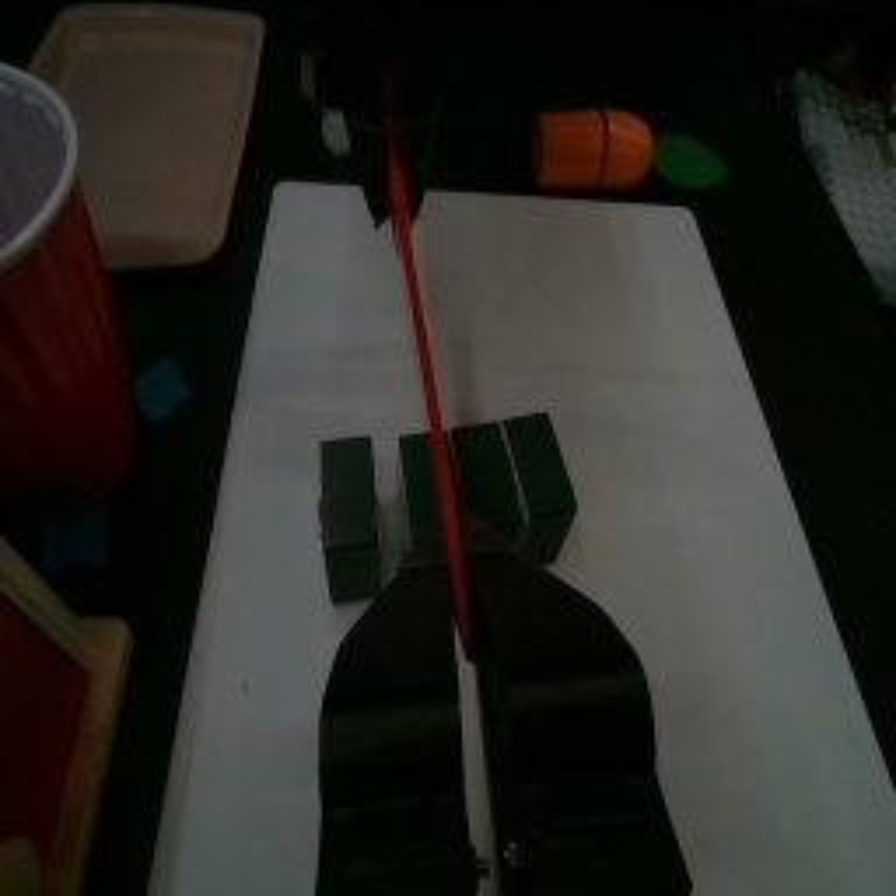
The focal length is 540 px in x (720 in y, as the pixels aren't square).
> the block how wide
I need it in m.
0.019
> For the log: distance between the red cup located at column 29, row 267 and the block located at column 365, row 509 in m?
0.121
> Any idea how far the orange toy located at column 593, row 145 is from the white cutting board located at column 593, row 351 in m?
0.119
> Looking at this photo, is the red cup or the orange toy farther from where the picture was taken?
orange toy
